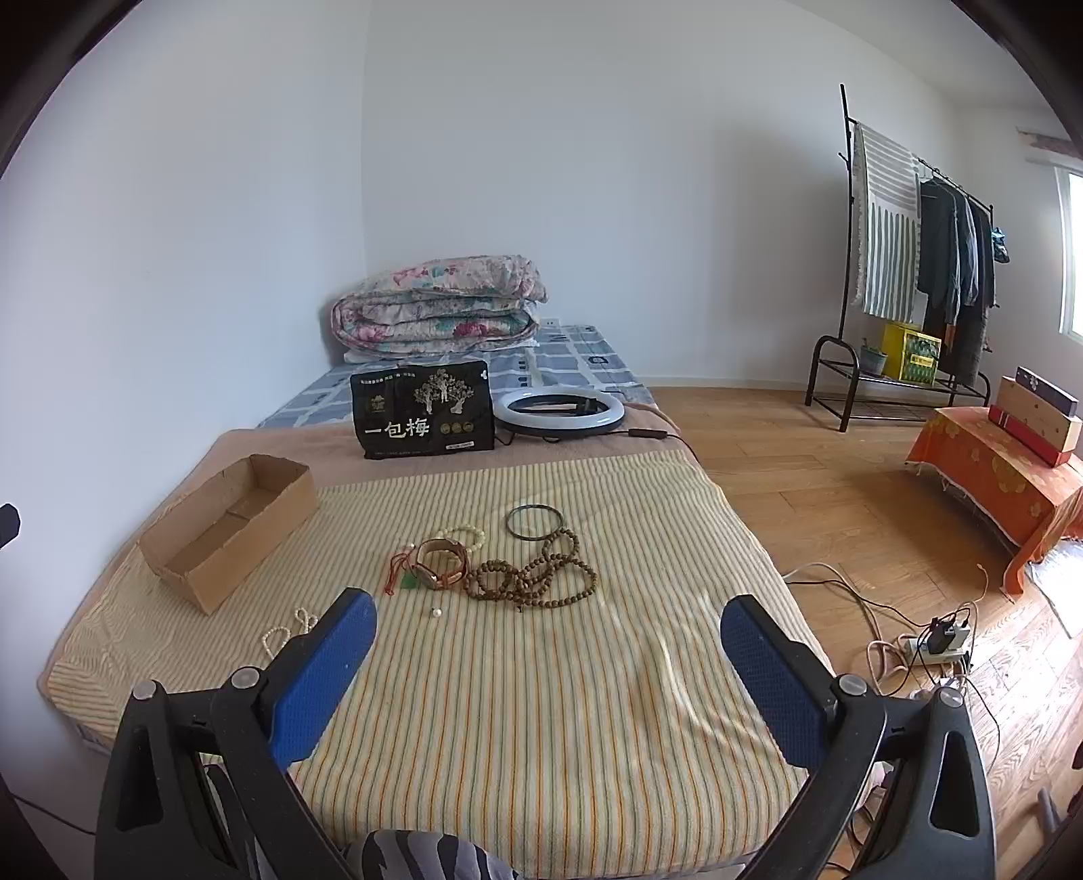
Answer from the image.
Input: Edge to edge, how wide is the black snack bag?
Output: Just about 15.3 cm.
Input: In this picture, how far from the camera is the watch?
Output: It's 44.8 cm away.
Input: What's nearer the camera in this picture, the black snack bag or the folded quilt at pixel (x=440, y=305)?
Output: The black snack bag is the nearer one.
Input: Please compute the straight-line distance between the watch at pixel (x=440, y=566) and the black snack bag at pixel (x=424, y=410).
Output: About 30.9 cm apart.
